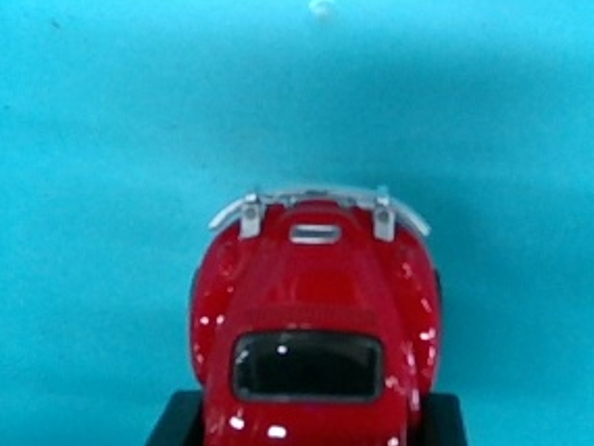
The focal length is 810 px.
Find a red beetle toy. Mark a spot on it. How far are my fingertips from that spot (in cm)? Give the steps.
Where the fingertips would meet: at (318, 442), depth ≈ 16.4 cm
Red beetle toy: at (313, 344), depth ≈ 13.4 cm
Forward = object depth - fingertip depth = 13.4 - 16.4 = -3.0 cm
Right of the fingertips ≈ 0.1 cm
Down from the fingertips ≈ -2.7 cm
Total distance = sqrt(forward^2 + right^2 + down^2) = sqrt((-3.0)^2 + 0.1^2 + (-2.7)^2) = 4.0 cm
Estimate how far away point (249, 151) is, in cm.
22.5
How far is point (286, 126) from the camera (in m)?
0.223
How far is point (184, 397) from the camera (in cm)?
15.7
